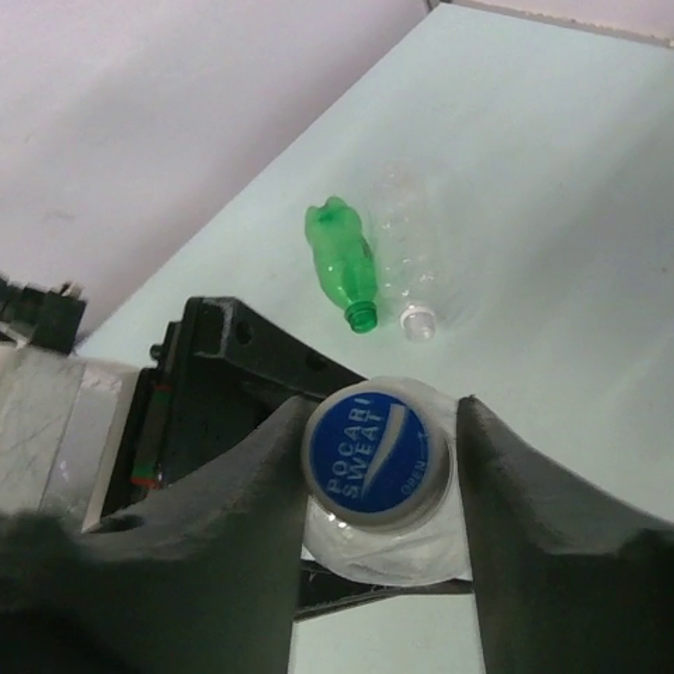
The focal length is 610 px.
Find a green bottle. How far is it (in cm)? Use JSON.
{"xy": [344, 267], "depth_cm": 59.3}
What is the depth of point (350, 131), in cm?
79.2
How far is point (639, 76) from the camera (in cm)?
64.8
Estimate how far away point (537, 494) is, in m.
0.086
